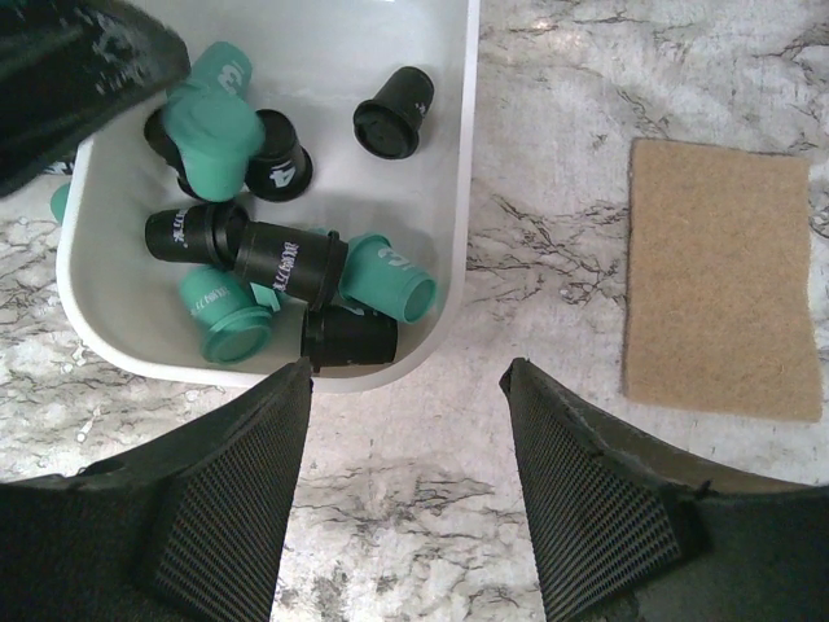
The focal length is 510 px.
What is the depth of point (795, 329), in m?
0.267
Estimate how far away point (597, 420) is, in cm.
9.8
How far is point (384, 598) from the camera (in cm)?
24.3
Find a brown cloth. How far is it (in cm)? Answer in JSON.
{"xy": [720, 331], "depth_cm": 26.6}
